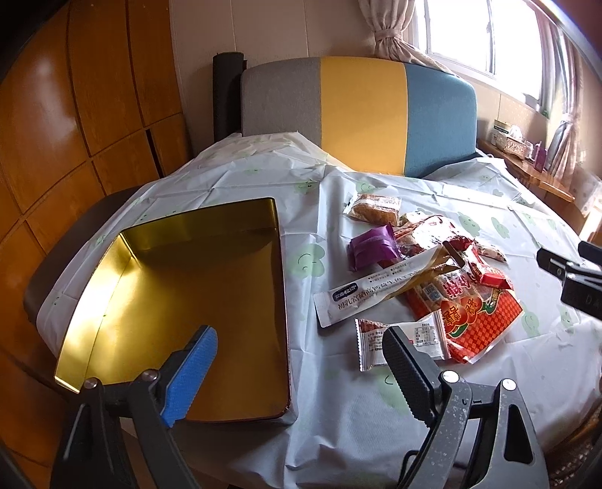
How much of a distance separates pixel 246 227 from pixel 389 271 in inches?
8.28

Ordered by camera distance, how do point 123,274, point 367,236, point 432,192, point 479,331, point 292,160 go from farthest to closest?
point 292,160 > point 432,192 > point 123,274 > point 367,236 > point 479,331

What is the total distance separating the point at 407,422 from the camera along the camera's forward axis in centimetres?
14.3

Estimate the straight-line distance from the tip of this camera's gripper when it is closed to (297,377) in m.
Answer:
0.086

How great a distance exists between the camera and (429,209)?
1.214 ft

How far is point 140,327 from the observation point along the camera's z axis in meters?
0.229

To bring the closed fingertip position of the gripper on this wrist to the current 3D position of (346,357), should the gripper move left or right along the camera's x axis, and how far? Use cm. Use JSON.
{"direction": "right", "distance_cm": 4.4}

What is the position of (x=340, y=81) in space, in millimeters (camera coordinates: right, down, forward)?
(173, -760, 742)

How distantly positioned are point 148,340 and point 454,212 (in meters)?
0.532

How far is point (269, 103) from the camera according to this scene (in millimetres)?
847

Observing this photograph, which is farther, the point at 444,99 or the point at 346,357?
the point at 444,99

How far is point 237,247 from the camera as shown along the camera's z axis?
0.318 meters

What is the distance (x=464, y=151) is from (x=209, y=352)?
3.895ft

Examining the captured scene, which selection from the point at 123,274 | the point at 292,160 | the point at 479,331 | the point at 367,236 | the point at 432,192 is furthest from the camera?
the point at 292,160

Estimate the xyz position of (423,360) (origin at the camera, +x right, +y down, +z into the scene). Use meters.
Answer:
(0.050, 0.040, 0.078)

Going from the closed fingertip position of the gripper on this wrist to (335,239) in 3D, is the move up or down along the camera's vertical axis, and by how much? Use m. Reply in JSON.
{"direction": "up", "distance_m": 0.066}

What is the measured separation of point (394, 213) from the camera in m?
0.316

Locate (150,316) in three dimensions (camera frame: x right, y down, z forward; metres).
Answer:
(-0.186, 0.068, 0.241)

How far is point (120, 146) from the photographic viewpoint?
0.710m

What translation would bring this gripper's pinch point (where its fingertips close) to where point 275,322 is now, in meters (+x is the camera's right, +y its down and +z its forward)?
(-0.024, 0.026, 0.099)

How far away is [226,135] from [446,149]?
1.064 meters

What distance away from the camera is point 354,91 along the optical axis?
0.752 m

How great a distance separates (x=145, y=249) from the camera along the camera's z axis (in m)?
0.333

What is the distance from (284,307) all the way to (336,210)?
0.647 ft

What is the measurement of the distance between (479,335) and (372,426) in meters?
0.142

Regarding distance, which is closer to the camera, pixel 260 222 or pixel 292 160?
pixel 260 222

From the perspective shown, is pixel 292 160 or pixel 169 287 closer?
pixel 169 287
